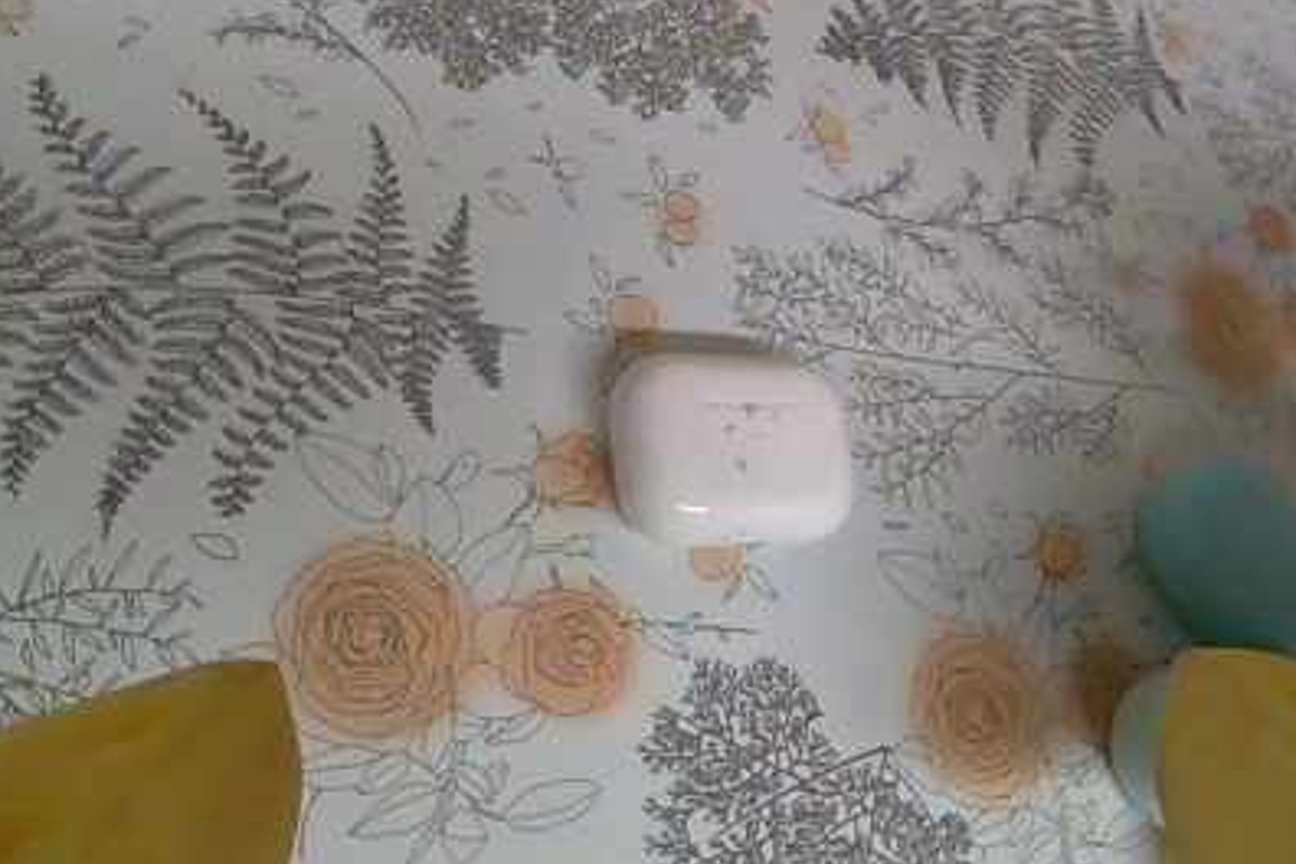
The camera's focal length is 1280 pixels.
Ignore everything else; how wide is the closed white charging case at pixel (724, 446) (mm)? Number only.
Answer: 57
Determine whether the teal case at pixel (1242, 558) or the floral table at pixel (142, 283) is closer to the camera.
Answer: floral table
What's the spatial distance between the floral table and the closed white charging case at pixel (724, 446) (mm)? Number only.
Answer: 129
please estimate depth for the closed white charging case at pixel (724, 446)
Give it in mm. Number only.
Answer: 286
